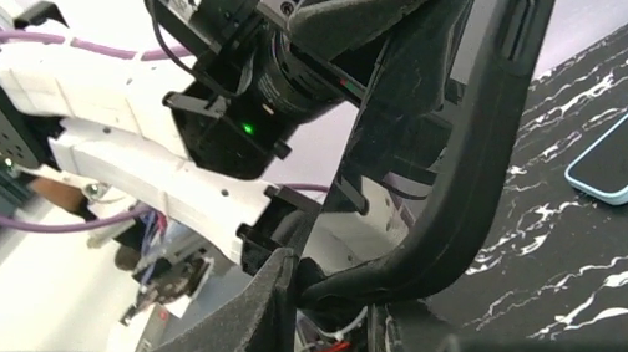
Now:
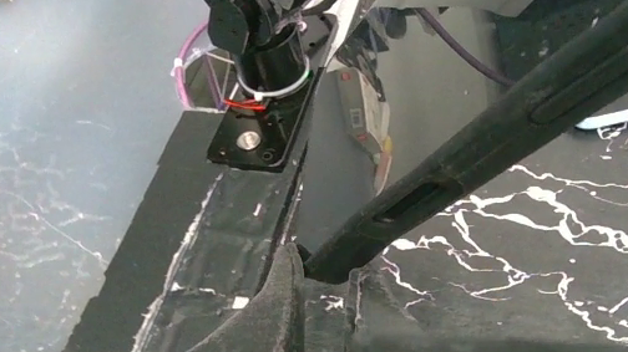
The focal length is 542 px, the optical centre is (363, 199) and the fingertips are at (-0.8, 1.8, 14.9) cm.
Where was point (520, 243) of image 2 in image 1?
[623, 335]
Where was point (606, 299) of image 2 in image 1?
out of view
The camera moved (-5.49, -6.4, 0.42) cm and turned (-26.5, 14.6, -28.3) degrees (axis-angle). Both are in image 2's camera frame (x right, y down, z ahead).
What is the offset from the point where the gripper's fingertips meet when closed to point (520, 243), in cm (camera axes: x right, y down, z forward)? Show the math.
In image 1: (623, 335)
Lens distortion: small
With the camera's turn undone = (623, 335) rotated by (26.5, -14.6, 28.3) degrees = (439, 152)
Shift in y = 152 - 243 = -91 px
Pixels from centre = 152 - 199 = -47 px
Depth = (focal length * move down - pixels from centre * move ahead) / shift = (542 * (-6.4) - (-47) * 0.42) / (-91) = (-3468.8 - (-19.74)) / (-91) = -3449.06 / (-91) = 37.9 cm
Right of the camera = (x - centre x) * depth / focal length = (520 - 363) * 37.9 / 542 = 11.0 cm
Down from the camera = (y - centre y) * depth / focal length = (243 - 199) * 37.9 / 542 = 3.1 cm
Offset = (right, down, depth) - fingertips = (11.0, 3.1, 37.9) - (-0.8, 1.8, 14.9) = (11.8, 1.3, 23.0) cm
Would the fingertips close on that exact spot? no
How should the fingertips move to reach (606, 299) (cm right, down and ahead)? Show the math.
In image 1: out of view, so can't triangulate
Depth by eye ≈ 35.5 cm
Right of the camera = (x - centre x) * depth / focal length = (606 - 363) * 35.5 / 542 = 15.9 cm
Down from the camera = (y - centre y) * depth / focal length = (299 - 199) * 35.5 / 542 = 6.5 cm
Offset = (right, down, depth) - fingertips = (15.9, 6.5, 35.5) - (-0.8, 1.8, 14.9) = (16.7, 4.7, 20.6) cm
Would the fingertips close on that exact spot? no
